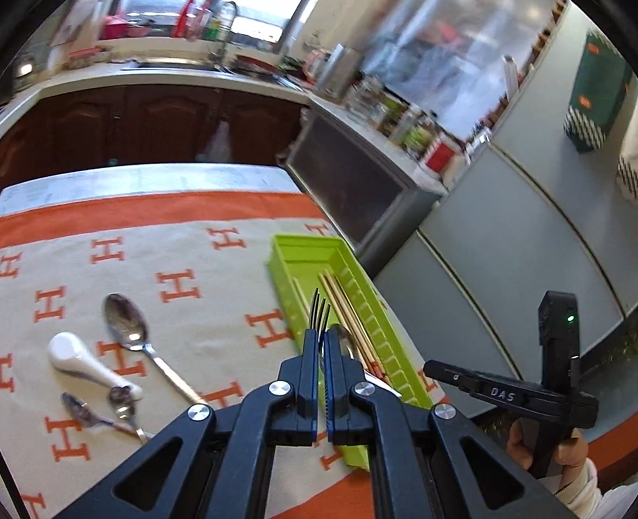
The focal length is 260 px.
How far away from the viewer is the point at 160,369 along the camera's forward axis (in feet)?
0.652

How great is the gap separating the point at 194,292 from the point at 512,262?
659mm

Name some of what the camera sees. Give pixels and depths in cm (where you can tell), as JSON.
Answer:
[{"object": "fork", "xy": [320, 313]}, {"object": "green tray", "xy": [391, 345], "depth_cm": 30.4}]

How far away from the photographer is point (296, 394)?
0.251ft

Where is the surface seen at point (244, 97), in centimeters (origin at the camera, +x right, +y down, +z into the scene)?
(-27.7, -61.6, 81.2)

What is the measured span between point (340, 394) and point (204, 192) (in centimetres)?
41.3

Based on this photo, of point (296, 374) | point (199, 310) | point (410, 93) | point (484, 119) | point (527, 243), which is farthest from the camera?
point (410, 93)

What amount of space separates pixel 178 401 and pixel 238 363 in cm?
7.6

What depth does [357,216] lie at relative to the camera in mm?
844

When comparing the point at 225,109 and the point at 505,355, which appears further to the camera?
the point at 225,109

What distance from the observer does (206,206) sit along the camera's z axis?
380mm

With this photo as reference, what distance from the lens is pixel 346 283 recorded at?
0.377m

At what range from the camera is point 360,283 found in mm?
358

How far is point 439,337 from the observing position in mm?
660

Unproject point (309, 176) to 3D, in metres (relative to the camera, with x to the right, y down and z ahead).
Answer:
(-0.039, -0.337, 1.010)

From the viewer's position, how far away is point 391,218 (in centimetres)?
74.4

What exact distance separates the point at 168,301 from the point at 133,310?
47 millimetres
